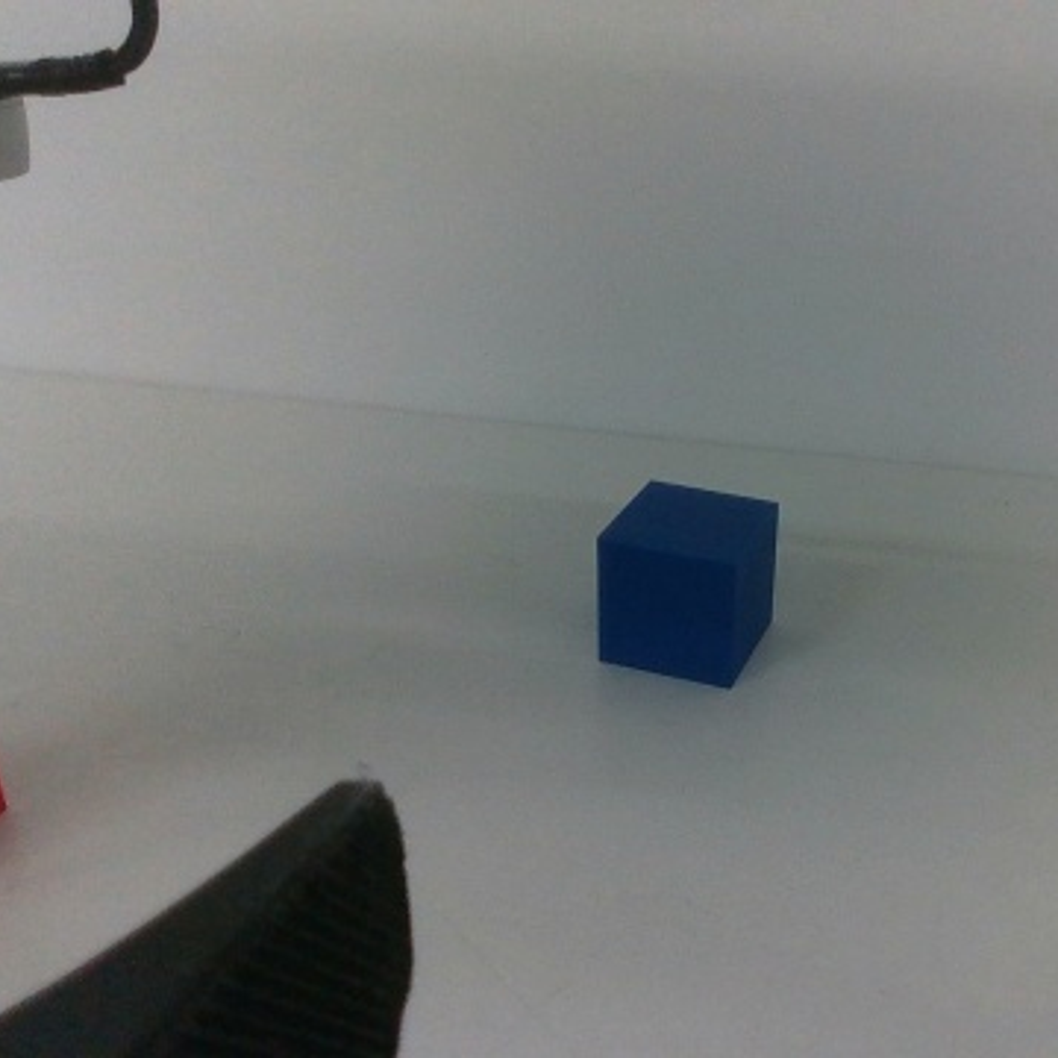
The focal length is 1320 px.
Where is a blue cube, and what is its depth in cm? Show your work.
Location: (686, 583)
Endpoints: (668, 676), (700, 487)
Apparent size = sqrt((700 - 668)**2 + (676 - 487)**2) = 192 px
Actual size ~ 6.9 cm
Distance = focal length * actual size / apparent size = 1320 * 6.9 / 192 = 47.4 cm
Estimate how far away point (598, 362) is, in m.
0.64
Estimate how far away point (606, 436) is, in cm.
65.8
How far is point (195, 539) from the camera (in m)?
0.55
